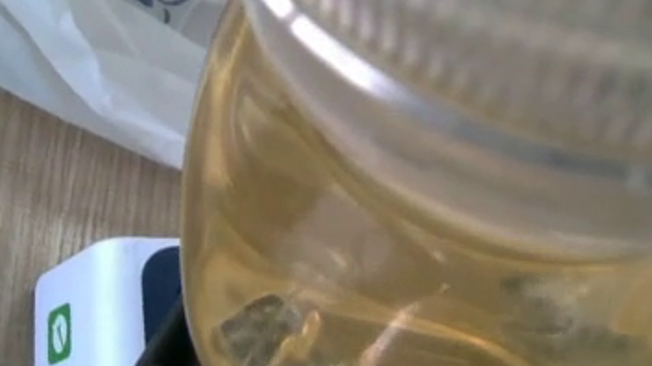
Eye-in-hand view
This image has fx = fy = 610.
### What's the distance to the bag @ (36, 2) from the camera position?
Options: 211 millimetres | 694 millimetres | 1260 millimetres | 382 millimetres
211 millimetres

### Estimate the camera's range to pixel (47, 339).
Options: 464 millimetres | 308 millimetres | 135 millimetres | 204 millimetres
204 millimetres

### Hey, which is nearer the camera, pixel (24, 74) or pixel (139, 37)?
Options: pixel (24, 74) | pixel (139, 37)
pixel (24, 74)

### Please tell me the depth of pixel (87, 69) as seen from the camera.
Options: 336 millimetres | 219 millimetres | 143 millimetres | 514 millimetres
219 millimetres

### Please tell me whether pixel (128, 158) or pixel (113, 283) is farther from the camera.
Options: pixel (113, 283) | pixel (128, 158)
pixel (128, 158)

